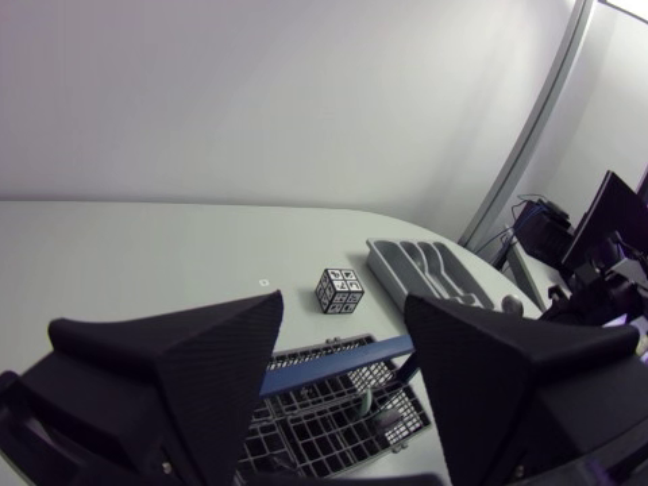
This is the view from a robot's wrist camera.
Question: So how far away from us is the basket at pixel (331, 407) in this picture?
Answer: 27.8cm

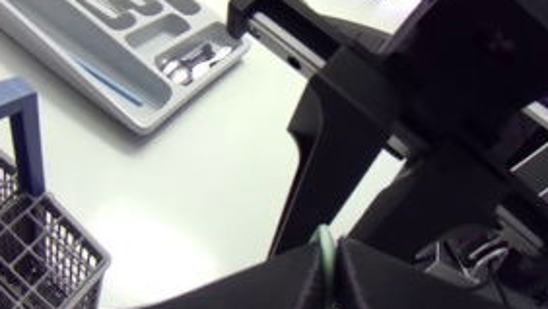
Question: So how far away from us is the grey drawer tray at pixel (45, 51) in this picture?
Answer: 46.9cm

